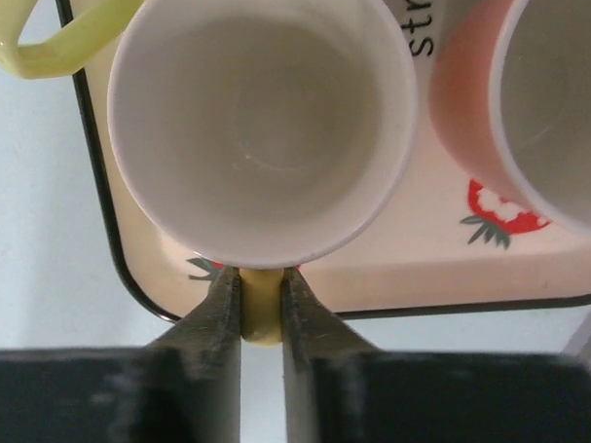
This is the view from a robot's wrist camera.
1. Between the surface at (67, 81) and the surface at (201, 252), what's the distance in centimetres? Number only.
15.5
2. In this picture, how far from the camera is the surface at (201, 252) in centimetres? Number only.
11.4
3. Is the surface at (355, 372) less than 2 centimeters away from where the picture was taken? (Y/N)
N
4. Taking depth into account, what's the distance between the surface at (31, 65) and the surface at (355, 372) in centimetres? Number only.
13.5
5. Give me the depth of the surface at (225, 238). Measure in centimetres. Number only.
12.1
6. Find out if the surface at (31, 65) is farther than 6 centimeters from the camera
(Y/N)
Y
